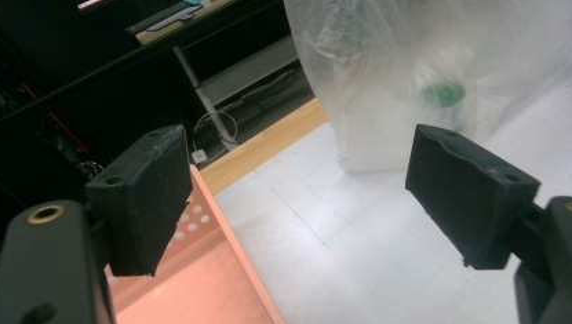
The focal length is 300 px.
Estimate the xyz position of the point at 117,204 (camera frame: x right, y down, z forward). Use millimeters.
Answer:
(-39, 10, 69)

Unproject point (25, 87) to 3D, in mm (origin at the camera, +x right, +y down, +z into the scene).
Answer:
(-1267, -363, 1428)

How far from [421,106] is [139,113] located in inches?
62.91

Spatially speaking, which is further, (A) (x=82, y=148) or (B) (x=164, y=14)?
(A) (x=82, y=148)

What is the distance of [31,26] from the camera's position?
1.35m

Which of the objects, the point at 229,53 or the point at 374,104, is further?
the point at 229,53

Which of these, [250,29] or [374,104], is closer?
[374,104]

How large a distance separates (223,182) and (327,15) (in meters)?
0.27

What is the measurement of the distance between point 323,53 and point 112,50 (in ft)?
5.30

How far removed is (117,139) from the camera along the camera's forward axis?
5.398 ft

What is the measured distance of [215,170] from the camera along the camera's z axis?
0.44 meters

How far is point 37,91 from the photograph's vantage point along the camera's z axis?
57.65 inches

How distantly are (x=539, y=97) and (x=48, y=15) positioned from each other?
5.909ft

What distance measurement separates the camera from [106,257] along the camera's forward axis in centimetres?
7.0

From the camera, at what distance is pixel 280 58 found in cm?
172.9

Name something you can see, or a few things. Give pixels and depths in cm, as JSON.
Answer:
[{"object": "bag", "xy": [433, 59], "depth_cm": 24.5}, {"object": "pink basket", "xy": [199, 287], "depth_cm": 27.1}]

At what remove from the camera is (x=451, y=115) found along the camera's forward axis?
0.915 ft

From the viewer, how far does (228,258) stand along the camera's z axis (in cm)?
28.4
